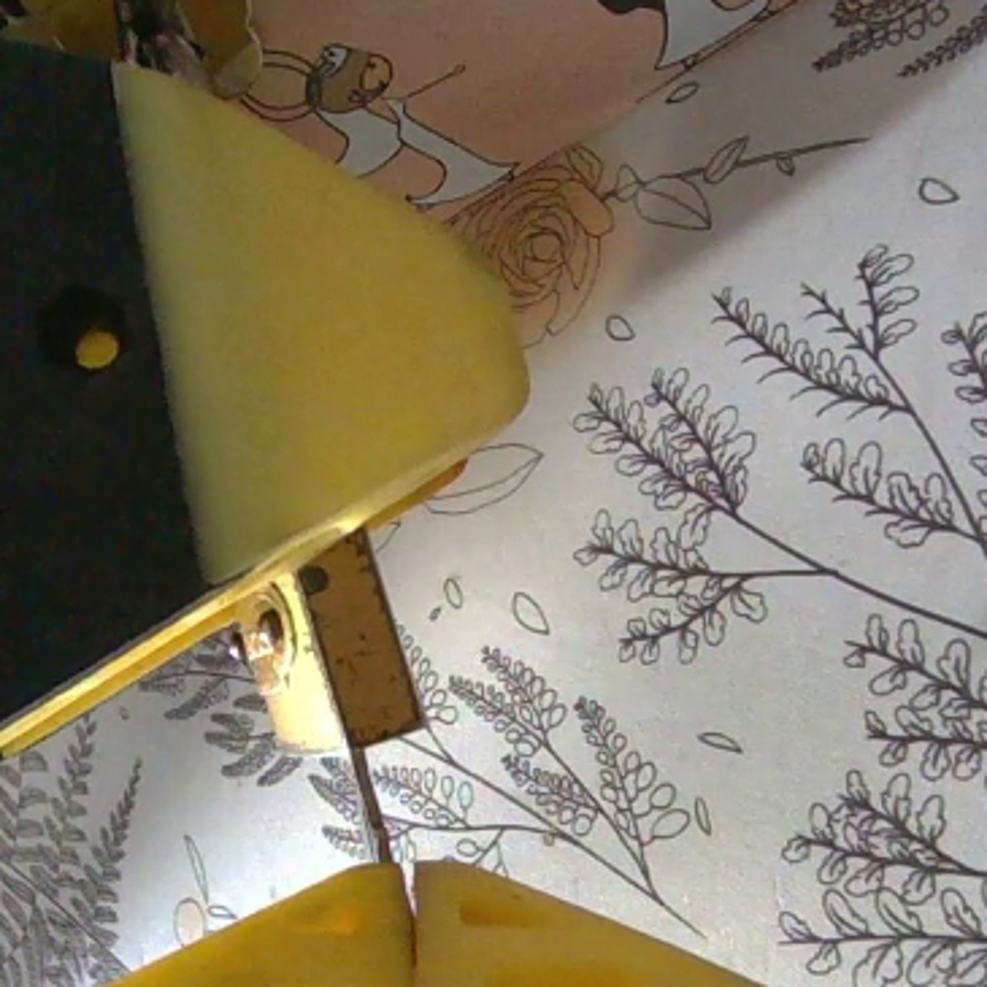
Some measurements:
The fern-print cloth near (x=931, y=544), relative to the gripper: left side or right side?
That's right.
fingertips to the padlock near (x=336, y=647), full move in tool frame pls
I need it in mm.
Move 6 mm left, 23 mm up and 8 mm forward.
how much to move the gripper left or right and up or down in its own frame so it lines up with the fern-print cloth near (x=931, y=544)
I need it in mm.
The alignment correction needed for the fern-print cloth near (x=931, y=544) in the gripper's frame is 50 mm right and 27 mm up.
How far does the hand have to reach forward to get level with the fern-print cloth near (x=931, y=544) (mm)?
Estimated 20 mm.
